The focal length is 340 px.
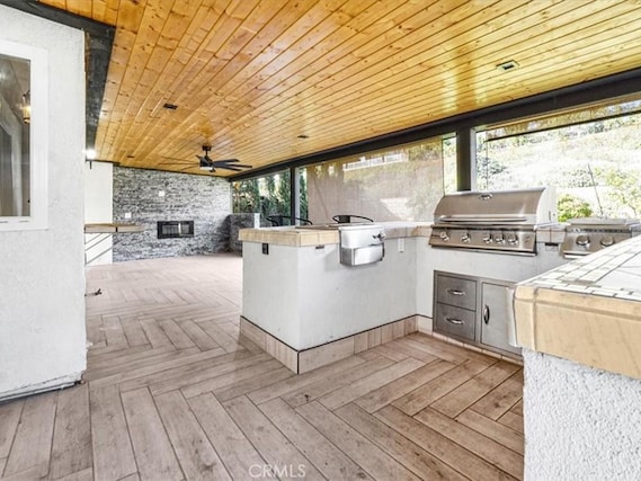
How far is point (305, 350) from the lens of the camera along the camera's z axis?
2357 millimetres

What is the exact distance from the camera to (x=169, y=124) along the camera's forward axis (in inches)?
179

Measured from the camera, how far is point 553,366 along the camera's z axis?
15.8 inches

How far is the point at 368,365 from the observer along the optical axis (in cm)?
244

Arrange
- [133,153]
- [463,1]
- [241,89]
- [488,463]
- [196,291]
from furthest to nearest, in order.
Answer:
1. [133,153]
2. [196,291]
3. [241,89]
4. [463,1]
5. [488,463]

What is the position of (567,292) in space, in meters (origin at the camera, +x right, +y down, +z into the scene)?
(0.29, 0.06, 0.40)

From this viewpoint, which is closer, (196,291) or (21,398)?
(21,398)

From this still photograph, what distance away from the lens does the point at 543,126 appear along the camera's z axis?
340 cm

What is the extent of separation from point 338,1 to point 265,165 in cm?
584

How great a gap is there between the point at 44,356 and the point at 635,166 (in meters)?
4.62

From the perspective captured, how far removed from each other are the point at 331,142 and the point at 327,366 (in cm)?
389

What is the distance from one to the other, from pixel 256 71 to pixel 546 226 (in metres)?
2.56

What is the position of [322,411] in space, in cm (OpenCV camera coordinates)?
(1, 95, 188)

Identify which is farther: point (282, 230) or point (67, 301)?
point (282, 230)

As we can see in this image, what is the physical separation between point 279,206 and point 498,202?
6246 millimetres

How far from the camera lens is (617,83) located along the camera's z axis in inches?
111

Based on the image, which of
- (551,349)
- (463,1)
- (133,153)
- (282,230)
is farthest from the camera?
(133,153)

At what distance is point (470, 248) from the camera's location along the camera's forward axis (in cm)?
272

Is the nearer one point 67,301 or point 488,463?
point 488,463

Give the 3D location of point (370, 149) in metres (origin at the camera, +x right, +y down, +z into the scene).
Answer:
(0.76, -1.40, 5.20)

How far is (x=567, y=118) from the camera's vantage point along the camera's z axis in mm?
3245

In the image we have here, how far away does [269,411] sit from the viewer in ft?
6.17

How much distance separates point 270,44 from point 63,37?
1280 mm
